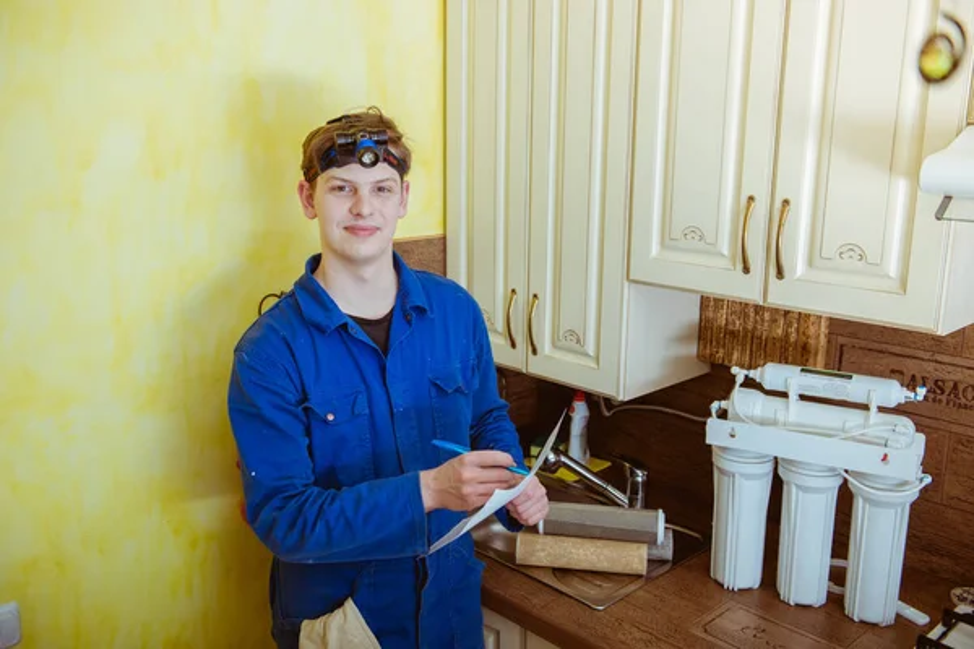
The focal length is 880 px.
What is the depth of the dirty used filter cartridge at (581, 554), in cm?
186.6
